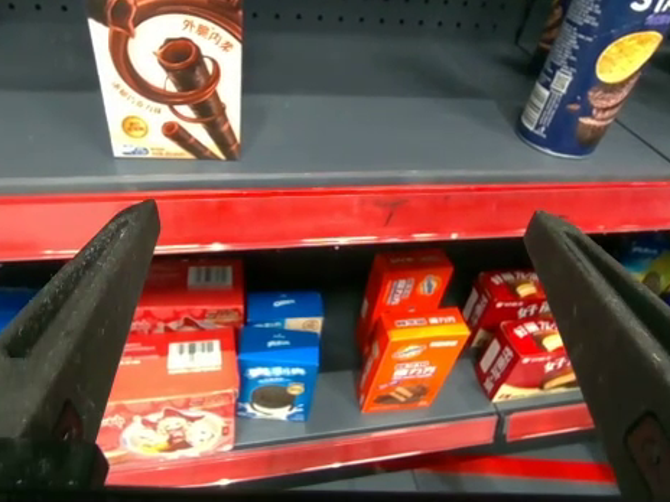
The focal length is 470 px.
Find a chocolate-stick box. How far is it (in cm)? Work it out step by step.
Pixel: (163, 71)
Endpoints: (97, 71), (240, 71)
Span in the image = 240 - 97 = 143 px
Physical span: about 8.5 cm
Distance from the camera = focal length * physical span / span in the image = 470 * 8.5 / 143 = 27.9 cm
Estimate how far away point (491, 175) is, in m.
0.350
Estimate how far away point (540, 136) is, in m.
0.385
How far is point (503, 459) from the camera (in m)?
0.976
